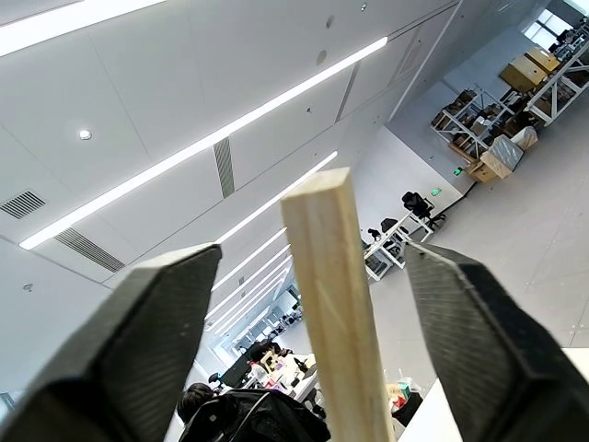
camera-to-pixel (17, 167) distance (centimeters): 158
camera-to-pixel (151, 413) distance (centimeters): 7
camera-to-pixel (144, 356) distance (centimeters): 7
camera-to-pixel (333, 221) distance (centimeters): 9
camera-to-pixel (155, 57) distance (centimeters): 173
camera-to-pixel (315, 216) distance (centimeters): 9
